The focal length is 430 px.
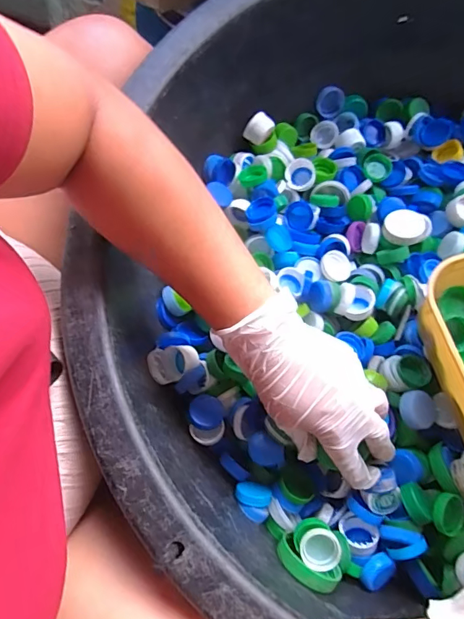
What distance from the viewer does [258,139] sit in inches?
18.87

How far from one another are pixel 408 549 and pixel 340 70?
48.3 cm

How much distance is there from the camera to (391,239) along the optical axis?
0.448 metres

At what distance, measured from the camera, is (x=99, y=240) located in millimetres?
335

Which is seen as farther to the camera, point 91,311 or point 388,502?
point 388,502

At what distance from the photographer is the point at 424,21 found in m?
0.459

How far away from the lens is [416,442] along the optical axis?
15.01 inches

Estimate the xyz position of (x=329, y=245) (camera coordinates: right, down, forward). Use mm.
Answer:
(99, -65, 441)

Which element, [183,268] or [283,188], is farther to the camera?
[283,188]

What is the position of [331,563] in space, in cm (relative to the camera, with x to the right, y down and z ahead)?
(7.8, 20.0, 34.0)

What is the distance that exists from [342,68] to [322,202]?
0.508 feet

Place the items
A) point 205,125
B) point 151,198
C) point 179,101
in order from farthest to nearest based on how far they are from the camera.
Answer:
point 205,125, point 179,101, point 151,198

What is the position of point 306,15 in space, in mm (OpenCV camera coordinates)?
(73, -288, 425)

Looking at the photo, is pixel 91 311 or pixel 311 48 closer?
pixel 91 311

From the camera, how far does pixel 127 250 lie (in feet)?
0.978

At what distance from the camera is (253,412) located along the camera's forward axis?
1.266 feet

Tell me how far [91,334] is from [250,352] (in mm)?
116

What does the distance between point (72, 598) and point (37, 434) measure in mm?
151

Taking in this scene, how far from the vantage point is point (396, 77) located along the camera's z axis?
51.0 cm

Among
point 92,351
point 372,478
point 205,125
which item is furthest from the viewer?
point 205,125

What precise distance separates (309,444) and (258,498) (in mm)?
63

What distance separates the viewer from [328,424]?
1.016 feet

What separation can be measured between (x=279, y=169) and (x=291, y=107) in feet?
0.287
